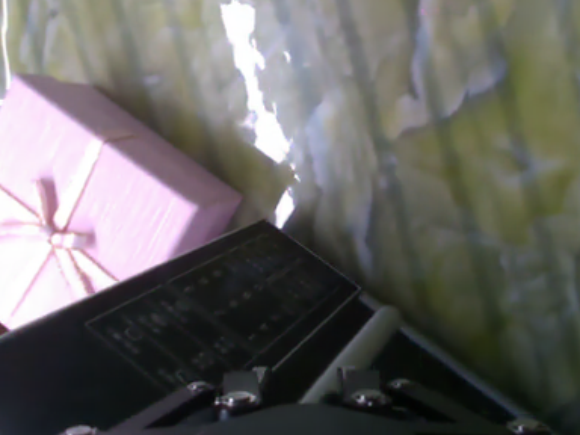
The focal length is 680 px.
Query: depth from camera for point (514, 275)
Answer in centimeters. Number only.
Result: 40.4
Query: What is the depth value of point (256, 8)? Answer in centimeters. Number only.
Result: 43.8
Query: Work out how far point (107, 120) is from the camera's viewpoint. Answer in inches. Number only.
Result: 17.9
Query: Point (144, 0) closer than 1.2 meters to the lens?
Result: yes
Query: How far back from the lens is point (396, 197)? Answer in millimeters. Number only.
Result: 425
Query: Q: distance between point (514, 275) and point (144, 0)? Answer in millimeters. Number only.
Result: 305
